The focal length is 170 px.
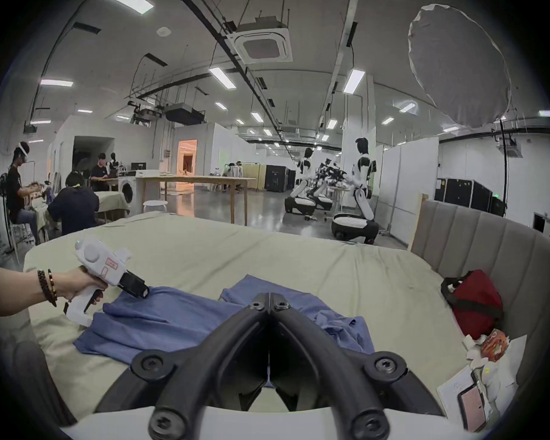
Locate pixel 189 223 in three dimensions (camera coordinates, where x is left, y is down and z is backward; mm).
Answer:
(555, 18, -1022)

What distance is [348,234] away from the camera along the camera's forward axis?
88.95 inches

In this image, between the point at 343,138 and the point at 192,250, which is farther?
the point at 343,138

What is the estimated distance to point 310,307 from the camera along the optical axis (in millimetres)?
397

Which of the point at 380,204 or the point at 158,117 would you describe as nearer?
the point at 380,204

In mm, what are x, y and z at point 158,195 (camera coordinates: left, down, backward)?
(2089, -442, -2585)

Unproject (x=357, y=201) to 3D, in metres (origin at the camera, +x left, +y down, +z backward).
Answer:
(-1.207, -0.270, -2.298)

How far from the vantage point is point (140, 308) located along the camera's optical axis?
284 mm

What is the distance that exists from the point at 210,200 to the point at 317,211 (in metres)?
3.259

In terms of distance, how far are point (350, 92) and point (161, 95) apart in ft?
24.118

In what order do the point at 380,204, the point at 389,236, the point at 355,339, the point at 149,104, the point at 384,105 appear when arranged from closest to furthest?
the point at 355,339, the point at 389,236, the point at 380,204, the point at 149,104, the point at 384,105

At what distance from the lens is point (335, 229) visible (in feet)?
7.868

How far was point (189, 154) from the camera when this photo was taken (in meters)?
6.866

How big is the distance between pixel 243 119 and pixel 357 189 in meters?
7.832

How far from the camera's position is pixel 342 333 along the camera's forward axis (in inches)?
11.78

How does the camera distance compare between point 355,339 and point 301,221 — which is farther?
point 301,221

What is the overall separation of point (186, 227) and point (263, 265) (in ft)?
1.925

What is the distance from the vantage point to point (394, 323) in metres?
0.327

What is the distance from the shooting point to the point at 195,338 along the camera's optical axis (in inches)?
10.16

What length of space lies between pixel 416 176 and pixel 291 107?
26.008 feet

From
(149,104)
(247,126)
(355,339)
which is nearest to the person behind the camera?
(355,339)

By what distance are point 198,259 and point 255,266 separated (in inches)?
8.68

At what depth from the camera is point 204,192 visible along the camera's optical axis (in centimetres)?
658.8
